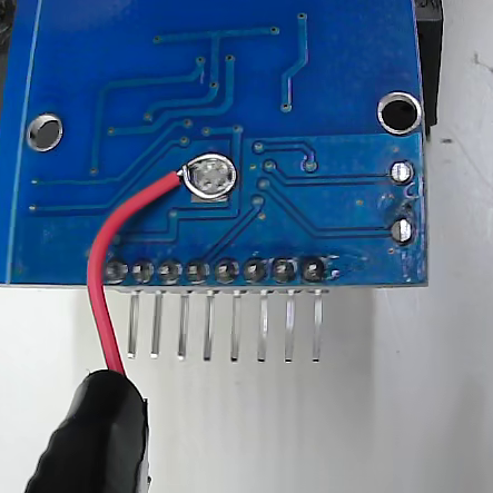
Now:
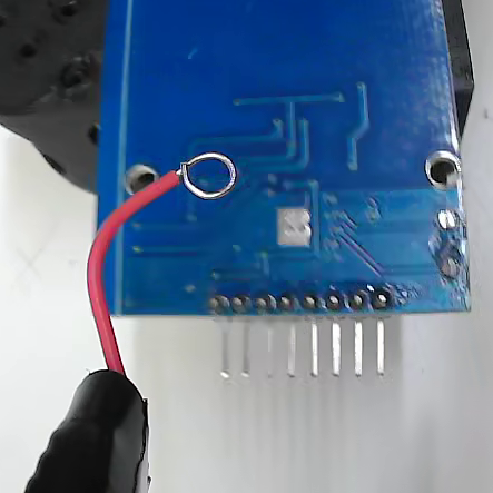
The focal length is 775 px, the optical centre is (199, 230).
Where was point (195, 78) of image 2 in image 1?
[110, 14]
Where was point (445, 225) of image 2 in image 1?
[399, 178]
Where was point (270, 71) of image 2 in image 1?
[194, 3]
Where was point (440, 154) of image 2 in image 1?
[396, 94]
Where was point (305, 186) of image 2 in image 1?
[227, 133]
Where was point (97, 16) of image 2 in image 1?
out of view
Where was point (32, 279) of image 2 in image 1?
out of view
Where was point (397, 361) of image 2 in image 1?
[369, 342]
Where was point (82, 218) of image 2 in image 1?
hidden
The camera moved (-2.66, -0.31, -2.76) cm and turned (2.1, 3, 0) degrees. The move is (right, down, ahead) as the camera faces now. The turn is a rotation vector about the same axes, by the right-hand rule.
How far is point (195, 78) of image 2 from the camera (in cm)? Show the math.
In image 1: (110, 14)
Lens distortion: too large to triangulate
Estimated depth: about 18.7 cm
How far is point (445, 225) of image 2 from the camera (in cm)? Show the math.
In image 1: (399, 178)
Lens distortion: too large to triangulate
Estimated depth: about 16.7 cm
